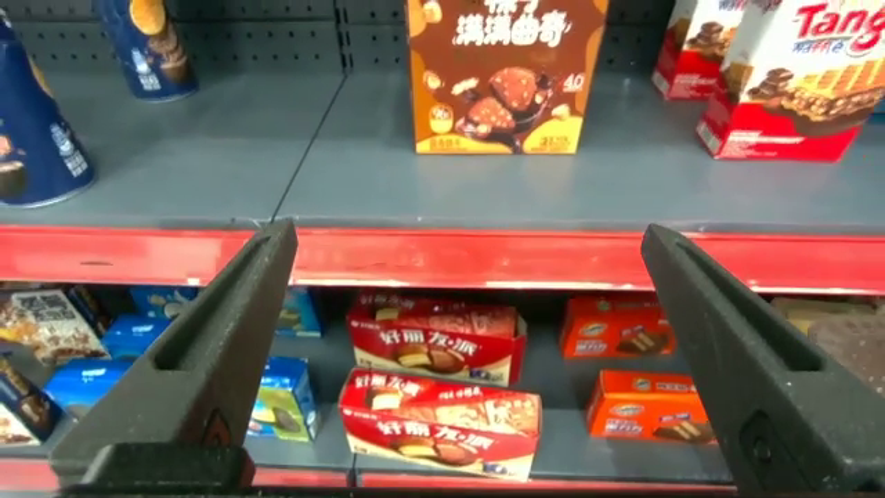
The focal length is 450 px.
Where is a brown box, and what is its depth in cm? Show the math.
Pixel: (502, 54)
Endpoints: (411, 76), (591, 76)
Size in the image = 591 - 411 = 180 px
True size ≈ 13.6 cm
Depth = focal length × true size / size in the image = 450 × 13.6 / 180 = 34.0 cm
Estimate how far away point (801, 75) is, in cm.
33.0
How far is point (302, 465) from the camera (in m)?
0.614
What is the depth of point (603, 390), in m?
0.584
